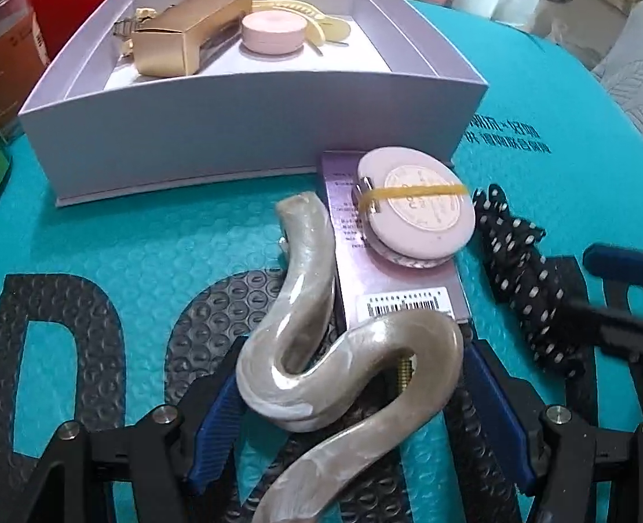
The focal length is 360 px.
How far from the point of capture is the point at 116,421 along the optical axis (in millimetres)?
105

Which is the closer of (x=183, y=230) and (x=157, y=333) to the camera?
(x=157, y=333)

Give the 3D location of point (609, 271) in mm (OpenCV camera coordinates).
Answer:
(143, 7, 135)

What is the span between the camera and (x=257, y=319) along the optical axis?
133 millimetres

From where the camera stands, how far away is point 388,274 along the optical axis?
131 mm

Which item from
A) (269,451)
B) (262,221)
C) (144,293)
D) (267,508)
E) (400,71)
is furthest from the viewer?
(400,71)

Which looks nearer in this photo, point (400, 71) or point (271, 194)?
point (271, 194)

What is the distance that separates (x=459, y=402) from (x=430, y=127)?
130 mm

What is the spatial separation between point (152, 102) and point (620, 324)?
0.199 metres

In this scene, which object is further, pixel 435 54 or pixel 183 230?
pixel 435 54

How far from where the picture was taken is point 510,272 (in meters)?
0.140

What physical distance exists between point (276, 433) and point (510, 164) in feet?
0.679

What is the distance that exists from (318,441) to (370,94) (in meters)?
0.139

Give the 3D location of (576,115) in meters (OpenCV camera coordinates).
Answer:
(0.252, -0.146, 0.266)

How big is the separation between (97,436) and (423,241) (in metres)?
0.124

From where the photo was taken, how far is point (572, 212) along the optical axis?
0.621 ft

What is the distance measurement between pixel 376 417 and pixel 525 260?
0.326 ft

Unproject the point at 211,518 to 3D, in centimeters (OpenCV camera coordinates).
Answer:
(-3.9, 8.5, 9.2)

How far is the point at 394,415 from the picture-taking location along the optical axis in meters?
0.086

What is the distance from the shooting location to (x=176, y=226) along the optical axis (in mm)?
149

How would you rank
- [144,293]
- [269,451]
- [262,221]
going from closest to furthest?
[269,451], [144,293], [262,221]

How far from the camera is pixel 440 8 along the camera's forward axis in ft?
1.113

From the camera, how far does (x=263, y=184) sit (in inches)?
6.55
